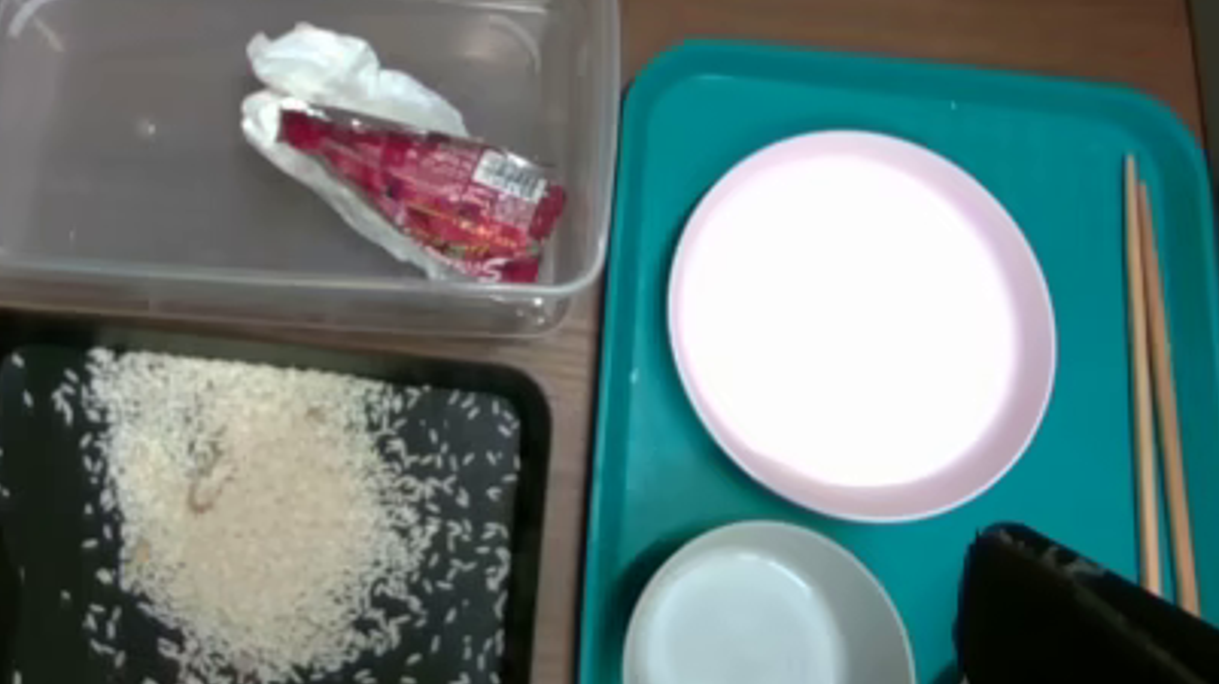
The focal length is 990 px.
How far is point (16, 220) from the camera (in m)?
0.48
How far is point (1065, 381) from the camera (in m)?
0.48
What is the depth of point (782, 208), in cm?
49.1
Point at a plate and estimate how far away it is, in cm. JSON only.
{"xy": [858, 302], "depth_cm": 48.6}
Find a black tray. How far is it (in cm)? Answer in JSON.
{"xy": [7, 357], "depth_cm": 46.4}
